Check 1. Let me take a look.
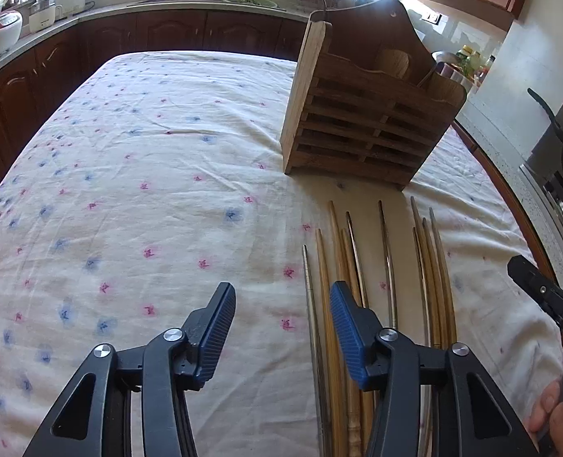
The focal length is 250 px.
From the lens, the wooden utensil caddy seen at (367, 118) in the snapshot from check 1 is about 18.5 centimetres away.
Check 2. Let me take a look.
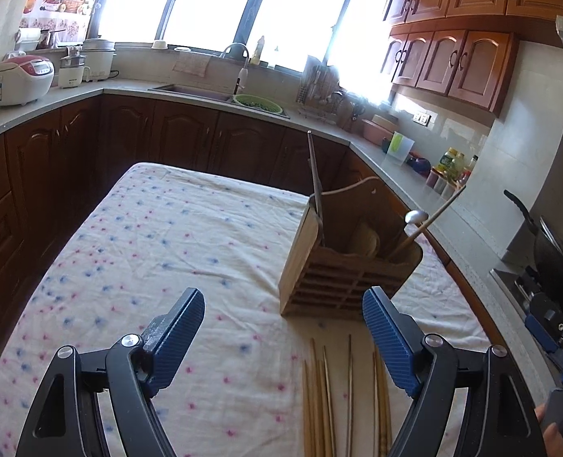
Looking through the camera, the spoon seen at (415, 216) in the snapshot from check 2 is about 31.0 centimetres away.
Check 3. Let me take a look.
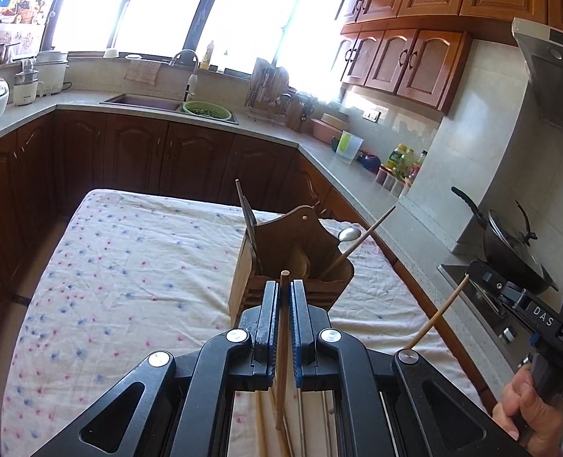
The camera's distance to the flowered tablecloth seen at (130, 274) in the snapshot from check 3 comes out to 35.1 centimetres.
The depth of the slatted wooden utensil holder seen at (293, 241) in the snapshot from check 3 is 34.5 centimetres.
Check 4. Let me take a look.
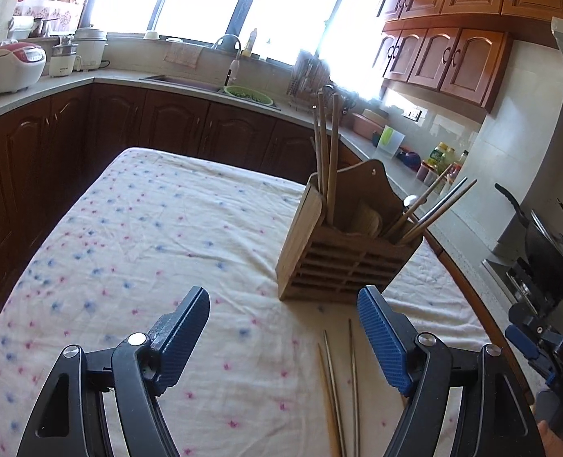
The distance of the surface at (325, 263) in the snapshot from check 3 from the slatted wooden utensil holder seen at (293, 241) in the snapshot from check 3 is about 6.5 centimetres.
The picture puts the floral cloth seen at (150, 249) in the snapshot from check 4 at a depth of 28.6 centimetres.
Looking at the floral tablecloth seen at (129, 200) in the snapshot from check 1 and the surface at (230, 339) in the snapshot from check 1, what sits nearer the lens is the surface at (230, 339) in the snapshot from check 1.
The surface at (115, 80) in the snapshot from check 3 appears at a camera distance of 123.9 centimetres.
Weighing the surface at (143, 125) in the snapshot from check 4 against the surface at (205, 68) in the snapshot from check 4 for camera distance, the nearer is the surface at (143, 125) in the snapshot from check 4.
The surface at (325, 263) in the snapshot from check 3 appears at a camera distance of 37.2 centimetres.
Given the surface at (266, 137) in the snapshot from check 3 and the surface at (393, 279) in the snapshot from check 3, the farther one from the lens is the surface at (266, 137) in the snapshot from check 3.
